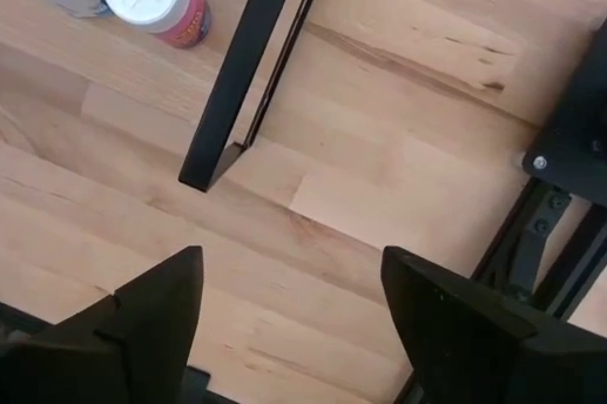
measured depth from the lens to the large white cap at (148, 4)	7.0 in
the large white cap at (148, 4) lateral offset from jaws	left by 2.5 in
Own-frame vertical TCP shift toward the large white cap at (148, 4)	up
